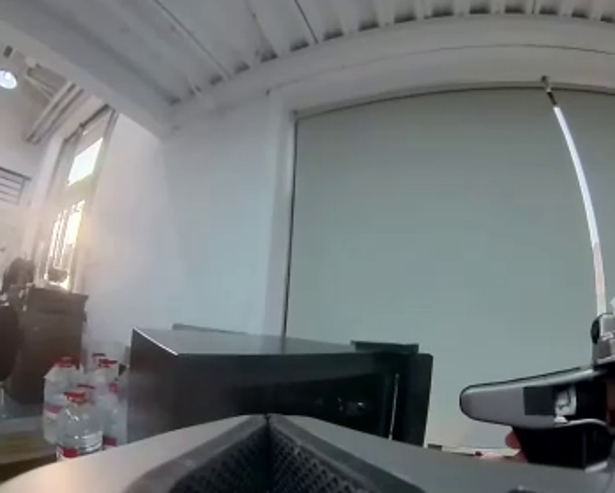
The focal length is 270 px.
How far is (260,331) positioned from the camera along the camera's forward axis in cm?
145.7

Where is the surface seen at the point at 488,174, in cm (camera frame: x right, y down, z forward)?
(107.4, -45.0, 147.7)

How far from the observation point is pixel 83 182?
12.377ft

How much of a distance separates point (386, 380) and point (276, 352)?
237mm

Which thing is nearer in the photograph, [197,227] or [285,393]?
[285,393]

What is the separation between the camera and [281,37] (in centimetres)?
176.8

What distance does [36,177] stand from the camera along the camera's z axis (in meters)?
4.19

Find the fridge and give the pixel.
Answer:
[269,379]

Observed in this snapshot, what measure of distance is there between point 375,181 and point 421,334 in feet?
3.18

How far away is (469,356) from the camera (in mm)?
1260

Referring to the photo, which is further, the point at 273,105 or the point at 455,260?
the point at 273,105

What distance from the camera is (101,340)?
2.04 m

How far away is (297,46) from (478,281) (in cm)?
202.3

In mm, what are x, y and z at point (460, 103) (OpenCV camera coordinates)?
(1034, -976, 1652)

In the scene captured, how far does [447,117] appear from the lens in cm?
165.9

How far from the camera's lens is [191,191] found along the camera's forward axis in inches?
79.05

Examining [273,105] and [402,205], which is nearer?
[402,205]

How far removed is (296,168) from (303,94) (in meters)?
0.59
